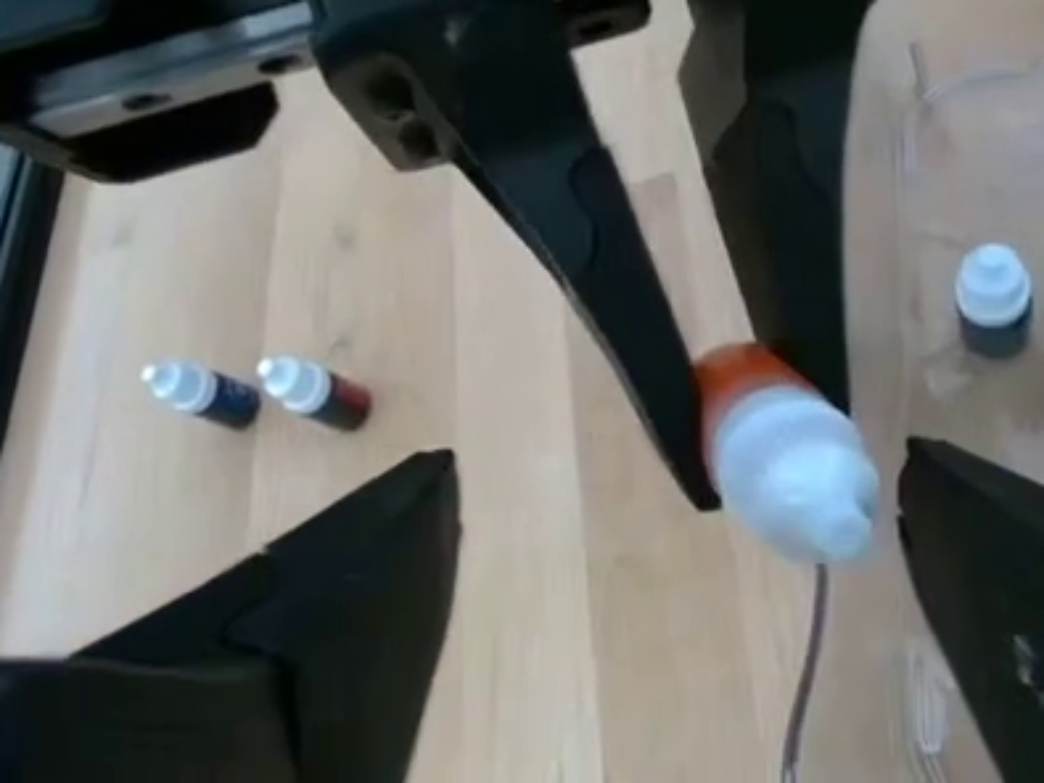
Query: Is the small orange bottle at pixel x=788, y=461 too wide to fit in the gripper, which opens to 3.8 cm?
[A] No
[B] Yes
Result: [A] No
Query: To place the small orange bottle at the horizontal centre of the image, should we move it left or right?
[A] left
[B] right
Result: [A] left
